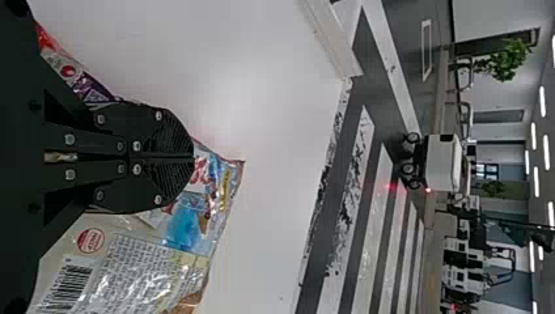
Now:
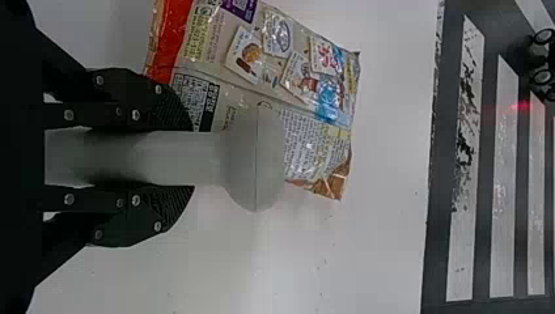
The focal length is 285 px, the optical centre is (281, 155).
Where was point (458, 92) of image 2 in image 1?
[348, 167]
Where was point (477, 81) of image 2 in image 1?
[363, 161]
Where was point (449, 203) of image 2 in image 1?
[324, 268]
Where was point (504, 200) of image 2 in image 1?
[368, 267]
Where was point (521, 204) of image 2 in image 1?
[380, 272]
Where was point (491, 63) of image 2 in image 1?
[376, 148]
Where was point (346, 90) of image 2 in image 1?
[215, 210]
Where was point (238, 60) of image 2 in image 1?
moved
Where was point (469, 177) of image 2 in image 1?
[344, 244]
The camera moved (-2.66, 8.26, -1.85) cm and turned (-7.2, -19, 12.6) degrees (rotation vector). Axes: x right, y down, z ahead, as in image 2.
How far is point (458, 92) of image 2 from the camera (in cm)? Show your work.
Same point in image 1: (348, 167)
Lens distortion: small
With the camera's turn undone = (348, 167) rotated by (7.2, 19, -12.6) degrees = (458, 101)
Parallax in y = 101 - 92 = 9 px, too small to triangulate
Depth ~ 220.8 cm
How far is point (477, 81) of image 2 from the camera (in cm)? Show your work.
Same point in image 1: (363, 161)
Lens distortion: small
With the camera's turn undone = (363, 161) rotated by (7.2, 19, -12.6) degrees = (477, 90)
Parallax in y = 90 - 81 = 9 px, too small to triangulate
Depth ~ 241.3 cm
